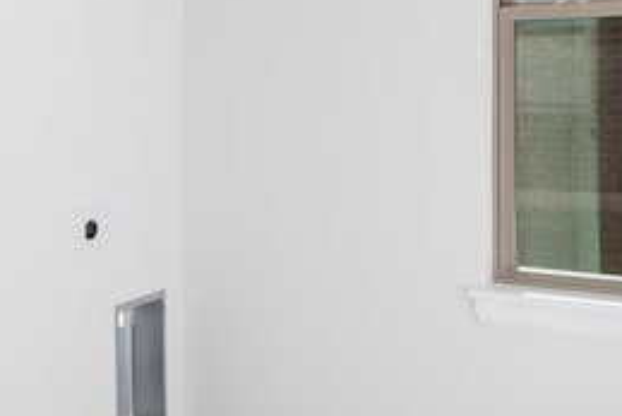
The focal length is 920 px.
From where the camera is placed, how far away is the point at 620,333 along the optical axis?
108 inches

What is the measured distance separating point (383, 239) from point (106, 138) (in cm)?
93

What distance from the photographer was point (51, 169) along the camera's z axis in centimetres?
263

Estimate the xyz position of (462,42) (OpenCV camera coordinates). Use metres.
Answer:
(0.45, -0.50, 2.80)

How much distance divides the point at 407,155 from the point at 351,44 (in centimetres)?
39

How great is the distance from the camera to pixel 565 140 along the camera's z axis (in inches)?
111

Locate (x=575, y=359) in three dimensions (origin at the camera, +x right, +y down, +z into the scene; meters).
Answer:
(0.74, 0.42, 2.80)

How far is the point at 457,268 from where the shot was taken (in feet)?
9.54

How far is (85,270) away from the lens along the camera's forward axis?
9.21 ft

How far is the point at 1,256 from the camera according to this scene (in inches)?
97.1

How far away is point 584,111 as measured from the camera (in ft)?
9.15

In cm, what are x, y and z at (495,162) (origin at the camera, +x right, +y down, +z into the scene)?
(56, -15, 288)

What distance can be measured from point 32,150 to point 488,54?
1376 millimetres

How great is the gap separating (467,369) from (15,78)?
5.25ft

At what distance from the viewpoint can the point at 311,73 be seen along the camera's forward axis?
9.90 ft

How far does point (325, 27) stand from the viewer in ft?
9.76

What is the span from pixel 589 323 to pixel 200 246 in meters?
1.29

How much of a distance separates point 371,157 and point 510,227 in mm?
468
